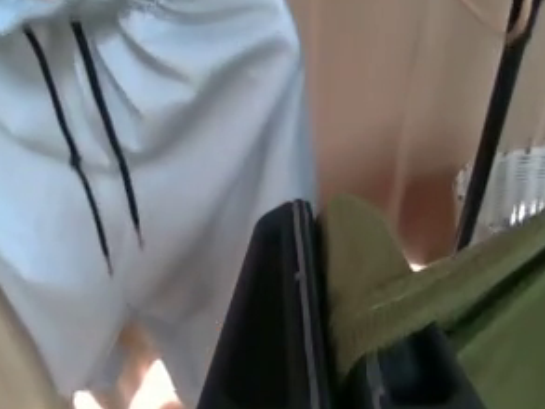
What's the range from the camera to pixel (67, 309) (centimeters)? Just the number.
58
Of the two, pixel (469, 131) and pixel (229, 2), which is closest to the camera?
pixel (229, 2)
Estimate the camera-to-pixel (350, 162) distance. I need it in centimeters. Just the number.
93
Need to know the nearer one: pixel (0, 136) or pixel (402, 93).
pixel (0, 136)
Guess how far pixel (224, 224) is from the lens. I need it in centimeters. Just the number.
49
